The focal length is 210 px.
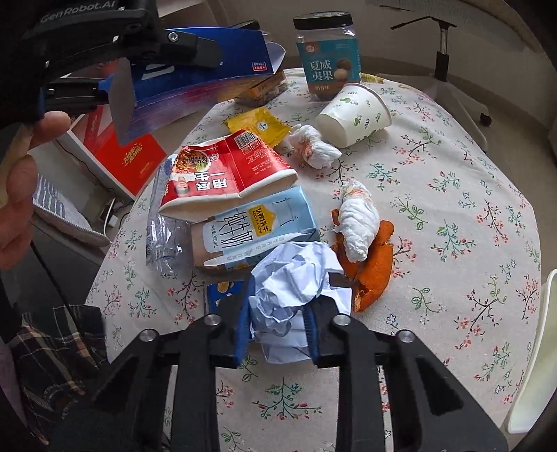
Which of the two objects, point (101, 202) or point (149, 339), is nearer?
point (149, 339)

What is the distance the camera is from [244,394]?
0.148 metres

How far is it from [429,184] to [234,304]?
0.242 m

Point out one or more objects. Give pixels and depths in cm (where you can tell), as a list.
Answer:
- round table (470,216)
- wadded white tissue (359,219): 15.3 cm
- pale blue milk carton (258,226): 19.8 cm
- crushed red paper cup (226,174): 22.8 cm
- crumpled clear plastic bottle (164,236)

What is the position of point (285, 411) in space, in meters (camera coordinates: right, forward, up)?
(0.006, 0.133, -0.158)

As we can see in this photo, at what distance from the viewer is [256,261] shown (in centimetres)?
19.1

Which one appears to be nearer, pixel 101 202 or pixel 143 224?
pixel 143 224

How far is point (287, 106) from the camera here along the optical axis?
1.096 feet

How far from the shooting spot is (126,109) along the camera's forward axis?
0.257 ft

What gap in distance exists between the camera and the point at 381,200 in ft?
0.687

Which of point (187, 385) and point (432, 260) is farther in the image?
point (432, 260)

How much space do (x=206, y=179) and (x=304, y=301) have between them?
179 mm

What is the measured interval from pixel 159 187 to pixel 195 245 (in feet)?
0.369

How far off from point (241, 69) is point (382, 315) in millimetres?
215

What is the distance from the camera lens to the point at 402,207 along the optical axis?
199 mm

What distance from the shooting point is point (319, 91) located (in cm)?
30.8

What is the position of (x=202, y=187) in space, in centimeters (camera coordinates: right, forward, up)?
(-7.9, 21.3, 4.2)

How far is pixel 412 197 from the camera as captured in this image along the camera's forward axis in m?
0.201
